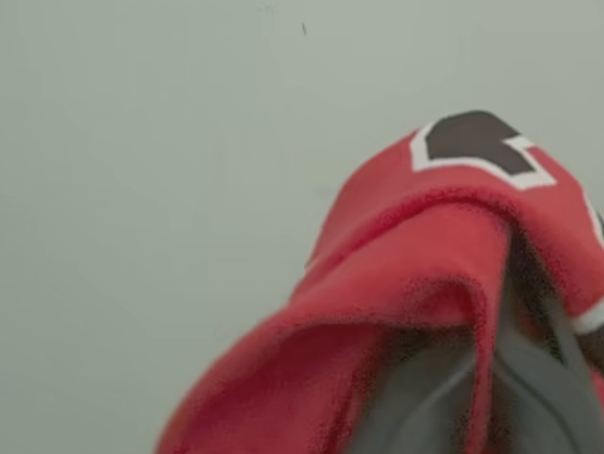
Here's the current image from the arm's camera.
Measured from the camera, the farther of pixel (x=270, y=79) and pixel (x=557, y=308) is pixel (x=270, y=79).
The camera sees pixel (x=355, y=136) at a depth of 69.4 centimeters.
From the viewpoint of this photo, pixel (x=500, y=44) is 66.8 centimeters away.
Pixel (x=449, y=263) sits 7.6 centimeters from the camera.
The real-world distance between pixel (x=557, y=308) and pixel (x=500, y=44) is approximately 63.0 centimeters.
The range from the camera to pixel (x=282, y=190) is 71.2 centimeters.
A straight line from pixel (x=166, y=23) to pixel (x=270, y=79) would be 9.7 centimeters long.
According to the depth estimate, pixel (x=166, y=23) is 67.0 centimeters from the camera.
